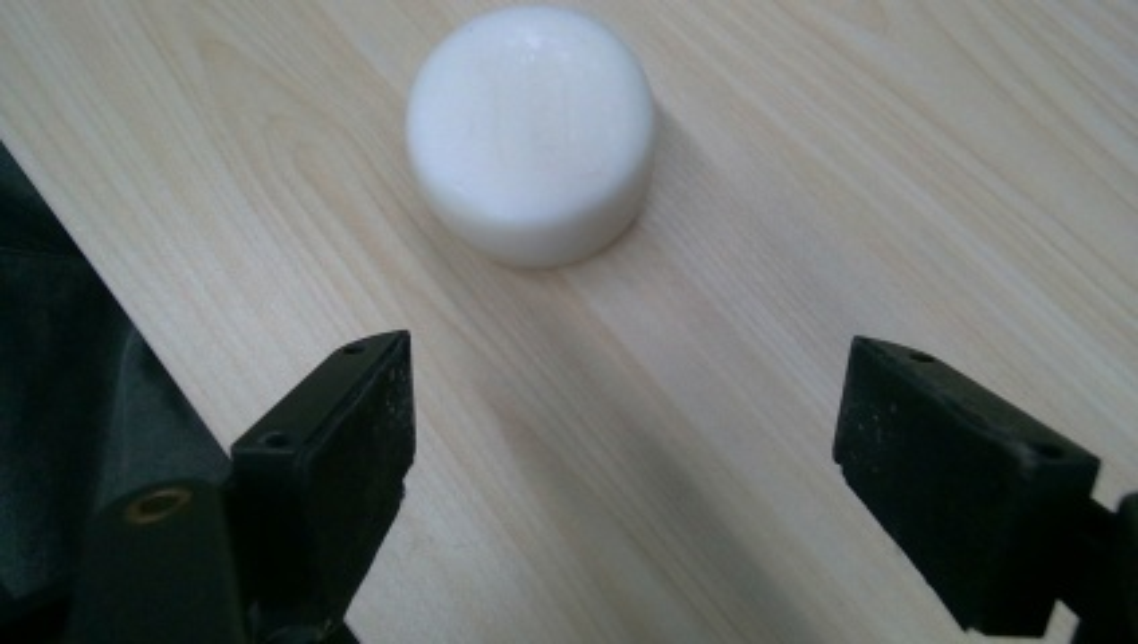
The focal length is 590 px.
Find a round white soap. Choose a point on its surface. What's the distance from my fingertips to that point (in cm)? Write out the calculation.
Where the fingertips would meet: pixel (614, 355), depth ~ 11.2 cm
Round white soap: pixel (532, 130), depth ~ 14.3 cm
Ahead = object depth - fingertip depth = 14.3 - 11.2 = 3.1 cm
Right of the fingertips ~ -1.7 cm
Down from the fingertips ~ -5.3 cm
Total distance = sqrt(ahead**2 + right**2 + down**2) = sqrt(3.1**2 + (-1.7)**2 + (-5.3)**2) = 6.4 cm
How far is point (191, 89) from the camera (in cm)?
18.6
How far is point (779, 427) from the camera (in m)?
0.164
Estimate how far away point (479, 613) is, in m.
0.157
